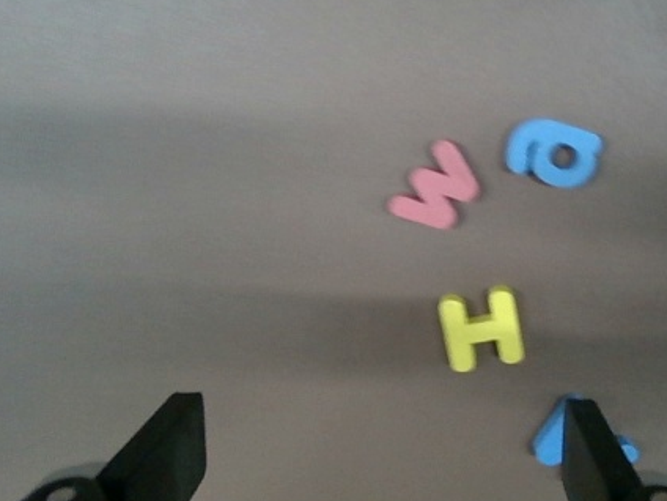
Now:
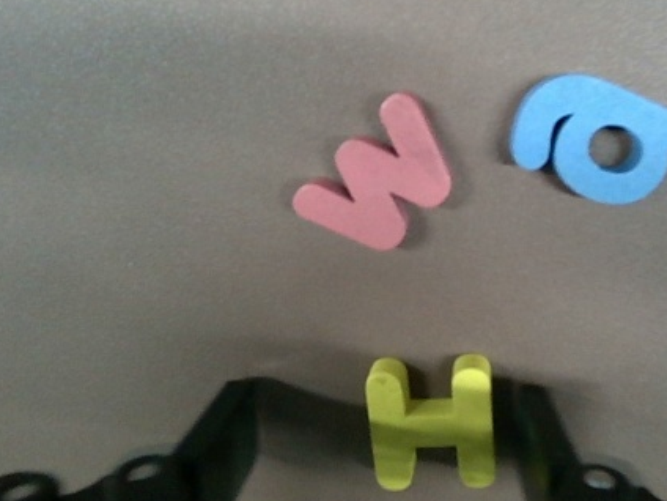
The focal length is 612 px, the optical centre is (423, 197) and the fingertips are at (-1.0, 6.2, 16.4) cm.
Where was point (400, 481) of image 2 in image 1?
[467, 365]
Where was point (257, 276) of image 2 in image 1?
[369, 253]
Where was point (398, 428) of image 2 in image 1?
[461, 333]
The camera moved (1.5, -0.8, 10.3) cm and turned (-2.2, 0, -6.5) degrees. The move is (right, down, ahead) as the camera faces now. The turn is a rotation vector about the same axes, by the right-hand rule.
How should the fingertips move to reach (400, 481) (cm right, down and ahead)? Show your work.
In image 1: (467, 365)
Lens distortion: small
Corrected for the turn = (467, 365) rotated by (2.2, 0, 6.5) degrees = (449, 344)
Shift in y = 344 − 481 = -137 px
Pixels from centre = 344 − 197 = 147 px
Depth = (focal length × move down − pixels from centre × move ahead) ÷ shift = (612 × (-0.8) − 147 × 10.3) ÷ (-137) = (-489.6 − 1514.1) ÷ (-137) = -2003.7 ÷ (-137) = 14.6 cm
Right of the camera = (x − centre x) × depth ÷ focal length = (400 − 423) × 14.6 ÷ 612 = -0.5 cm
Down from the camera = (y − centre y) × depth ÷ focal length = (481 − 197) × 14.6 ÷ 612 = 6.8 cm
From the fingertips = (right, down, depth) − fingertips = (-0.5, 6.8, 14.6) − (-1.0, 6.2, 16.4) = (0.5, 0.6, -1.8) cm
If I closed now, would that point be between the fingertips? yes
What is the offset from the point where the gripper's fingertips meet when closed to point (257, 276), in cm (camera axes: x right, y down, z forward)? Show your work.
In image 1: (369, 253)
Lens distortion: small
Corrected for the turn = (369, 253) rotated by (2.2, 0, 6.5) degrees = (364, 223)
Shift in x = 364 − 257 = 107 px
Pixels from centre = 364 − 423 = -59 px
Depth = (focal length × move right − pixels from centre × move ahead) ÷ shift = (612 × 1.5 − (-59) × 10.3) ÷ 107 = (918 − (-607.7)) ÷ 107 = 1525.7 ÷ 107 = 14.3 cm
Right of the camera = (x − centre x) × depth ÷ focal length = (257 − 423) × 14.3 ÷ 612 = -3.9 cm
Down from the camera = (y − centre y) × depth ÷ focal length = (276 − 197) × 14.3 ÷ 612 = 1.8 cm
From the fingertips = (right, down, depth) − fingertips = (-3.9, 1.8, 14.3) − (-1.0, 6.2, 16.4) = (-2.9, -4.4, -2.1) cm
If I closed now, would that point be between the fingertips? no
